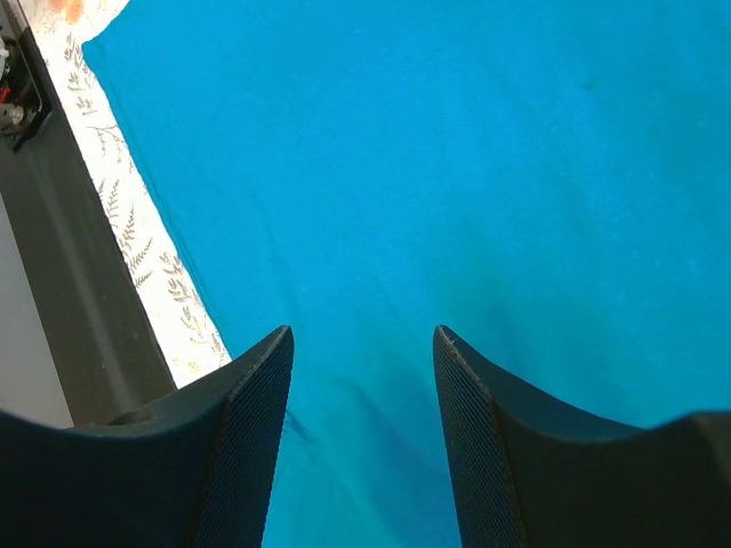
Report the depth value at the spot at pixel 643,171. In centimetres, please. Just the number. 20.1
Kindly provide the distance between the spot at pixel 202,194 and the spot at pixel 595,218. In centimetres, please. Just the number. 26.0
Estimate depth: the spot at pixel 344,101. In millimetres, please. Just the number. 280
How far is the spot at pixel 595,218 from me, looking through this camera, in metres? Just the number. 0.208
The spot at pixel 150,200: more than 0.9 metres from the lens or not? Nope
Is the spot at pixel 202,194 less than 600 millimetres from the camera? Yep
